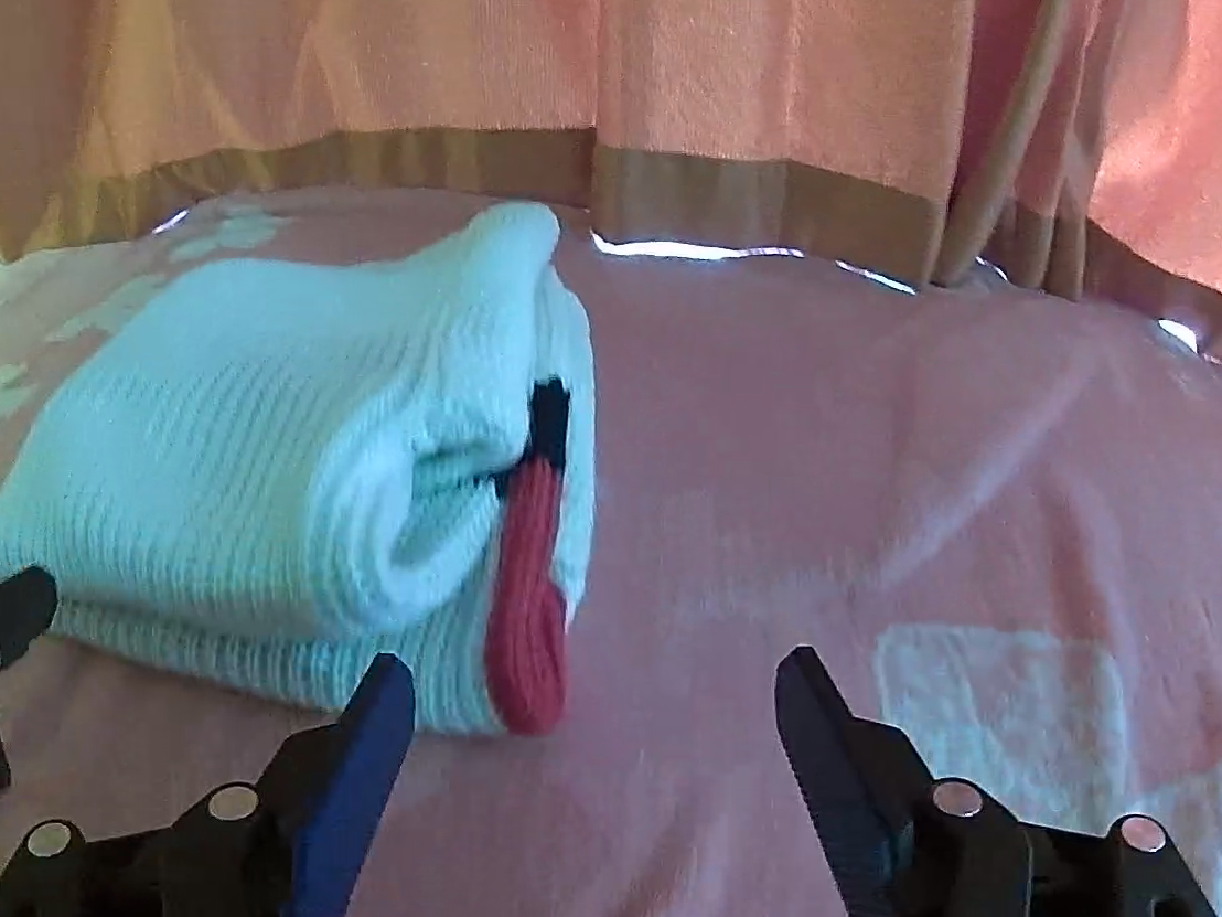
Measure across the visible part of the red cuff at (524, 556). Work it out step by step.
Actual size ≈ 8.9 cm
Opposite edges: (524, 735), (525, 444)
Apparent size = sqrt((525 - 524)^2 + (735 - 444)^2) = 291 px
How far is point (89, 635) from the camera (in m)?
0.20
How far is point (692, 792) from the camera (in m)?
0.19
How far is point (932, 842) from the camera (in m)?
0.07
